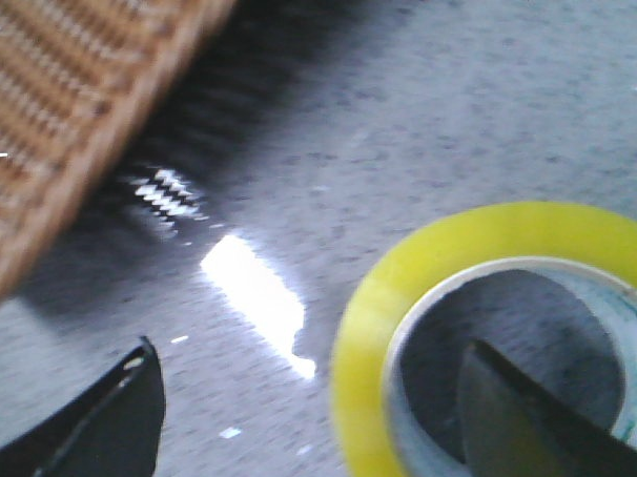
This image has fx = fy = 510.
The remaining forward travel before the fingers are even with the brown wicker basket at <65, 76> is 0.135 m.
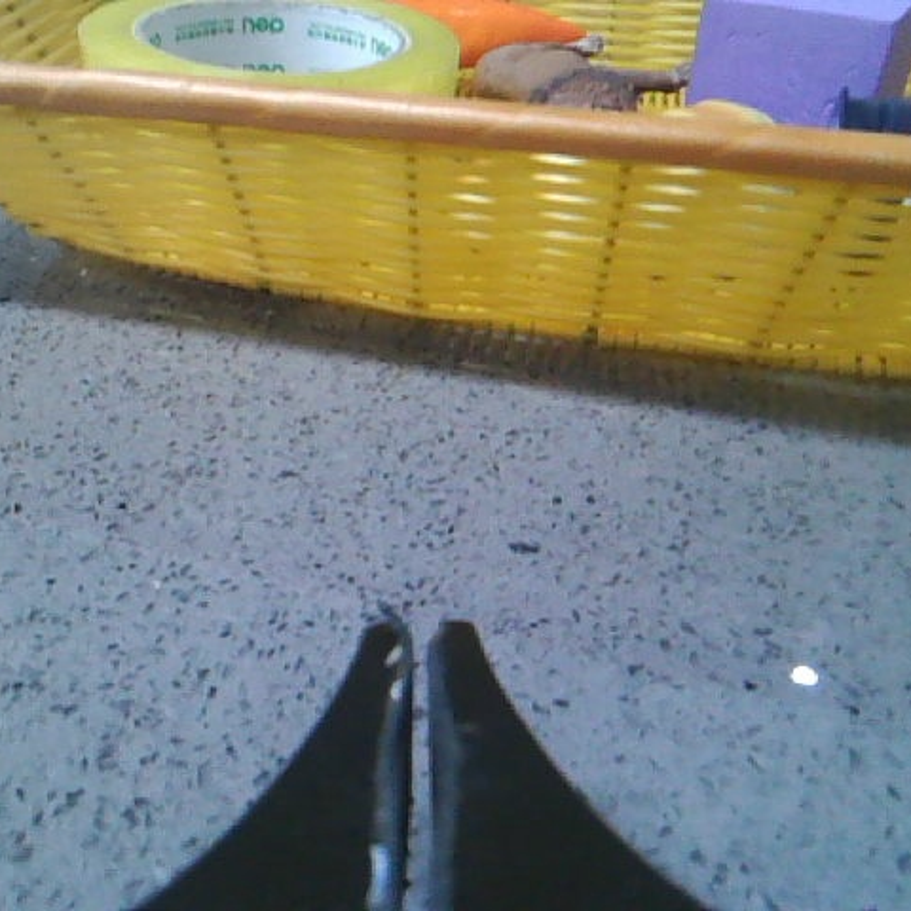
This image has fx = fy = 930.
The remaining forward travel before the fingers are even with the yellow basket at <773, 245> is 0.103 m.
